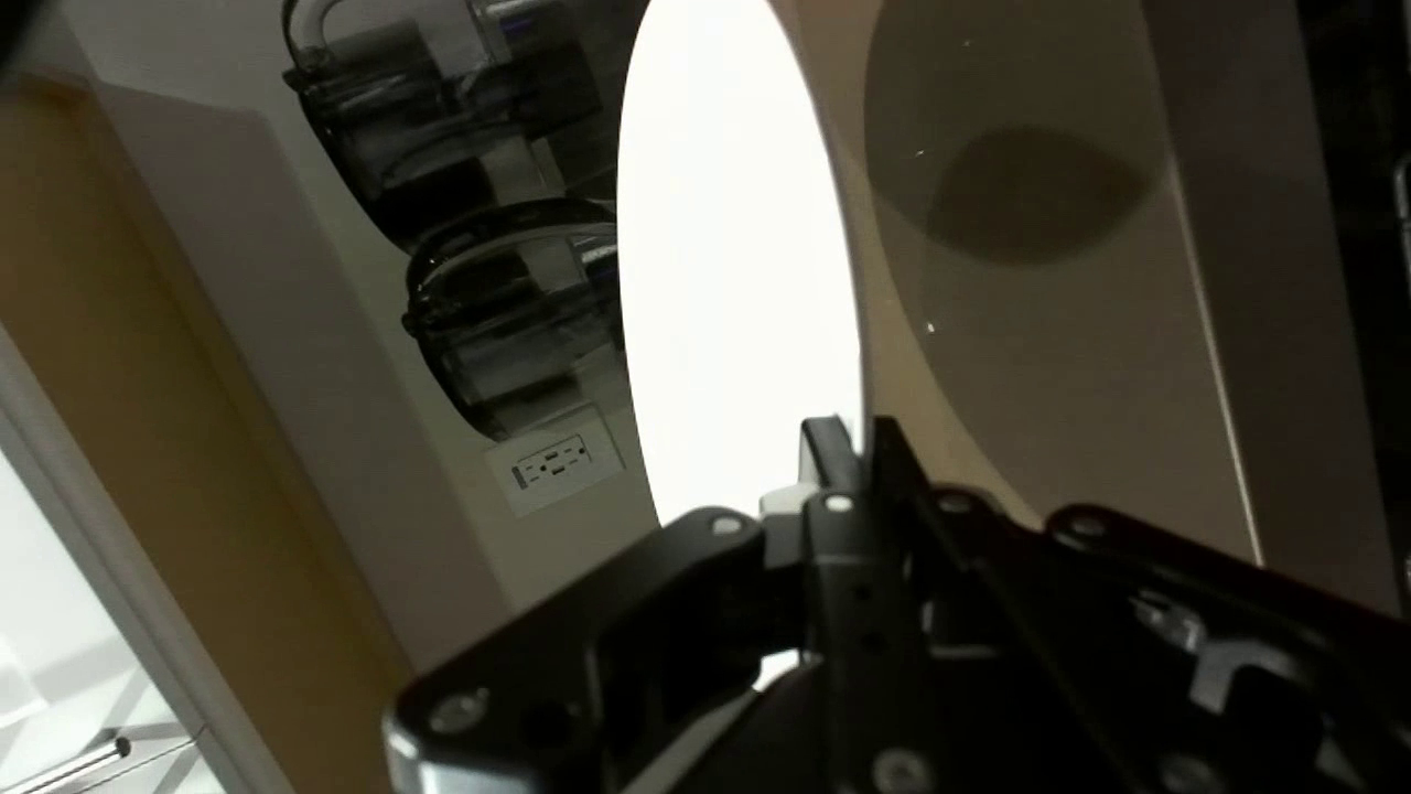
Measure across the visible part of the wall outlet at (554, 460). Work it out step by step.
Physical size ≈ 12.0 cm
Edge pixels: (501, 484), (610, 437)
Size in the image = √((610 − 501)² + (484 − 437)²) = 119 px
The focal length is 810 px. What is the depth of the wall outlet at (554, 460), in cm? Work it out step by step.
Depth = focal length × physical size / size in the image = 810 × 12.0 / 119 = 81.7 cm
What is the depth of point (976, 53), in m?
0.23
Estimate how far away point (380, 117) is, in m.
0.59
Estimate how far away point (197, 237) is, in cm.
72.5
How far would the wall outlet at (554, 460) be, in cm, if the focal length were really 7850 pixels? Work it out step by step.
Depth = focal length × physical size / size in the image = 7850 × 12.0 / 119 = 791.6 cm
